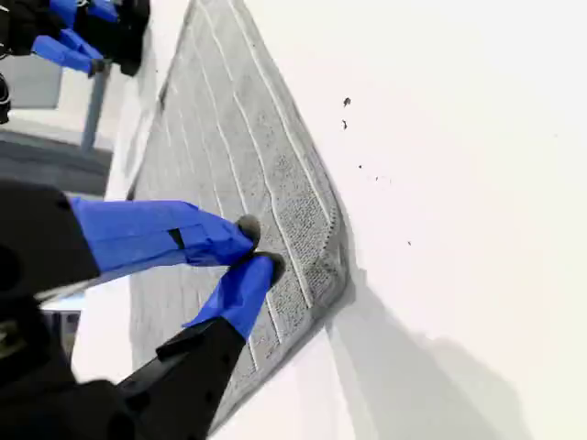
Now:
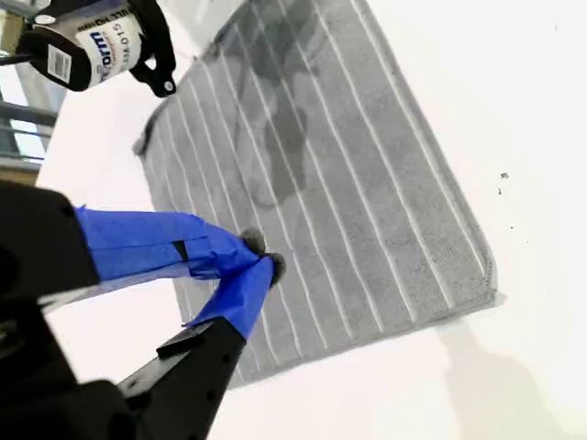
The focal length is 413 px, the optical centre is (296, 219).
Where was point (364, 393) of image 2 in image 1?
out of view
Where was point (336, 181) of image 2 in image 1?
[221, 187]
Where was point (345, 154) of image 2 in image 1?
[227, 153]
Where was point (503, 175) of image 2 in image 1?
[346, 102]
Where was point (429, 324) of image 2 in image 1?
[292, 342]
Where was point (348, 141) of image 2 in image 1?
[229, 138]
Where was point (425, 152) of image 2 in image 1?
[281, 115]
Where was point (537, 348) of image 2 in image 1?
[408, 347]
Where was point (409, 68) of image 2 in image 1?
[266, 34]
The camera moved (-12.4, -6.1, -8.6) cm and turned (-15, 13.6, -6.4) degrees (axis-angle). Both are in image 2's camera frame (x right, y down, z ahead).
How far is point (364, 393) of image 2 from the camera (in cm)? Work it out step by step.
Same point in image 1: out of view, so can't triangulate
Depth by eye ≈ 27.7 cm
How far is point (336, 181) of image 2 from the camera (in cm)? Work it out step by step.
Same point in image 1: (221, 187)
Lens distortion: small
Corrected for the turn = (221, 187) rotated by (15, -13.6, 6.4) degrees = (116, 50)
Parallax in x = 116 - 336 = -220 px
Pixels from centre = 116 - 296 = -180 px
Depth = (focal length × move right - pixels from centre × move ahead) / parallax = (413 × (-12.4) - (-180) × (-8.6)) / (-220) = (-5121.2 - 1548) / (-220) = -6669.2 / (-220) = 30.3 cm
